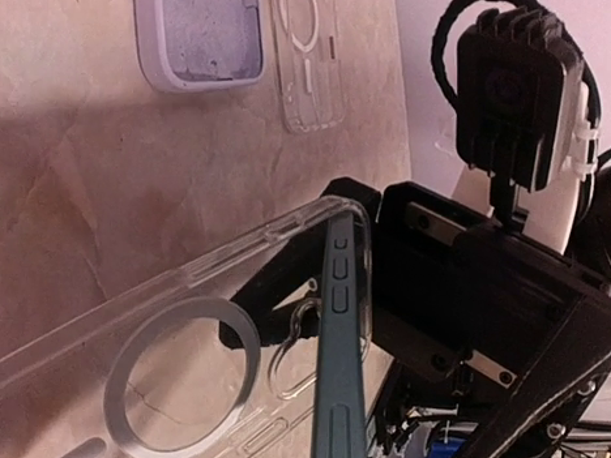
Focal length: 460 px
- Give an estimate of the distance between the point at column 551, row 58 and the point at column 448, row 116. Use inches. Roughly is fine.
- 20 in
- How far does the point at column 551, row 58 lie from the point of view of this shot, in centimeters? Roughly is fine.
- 11 cm
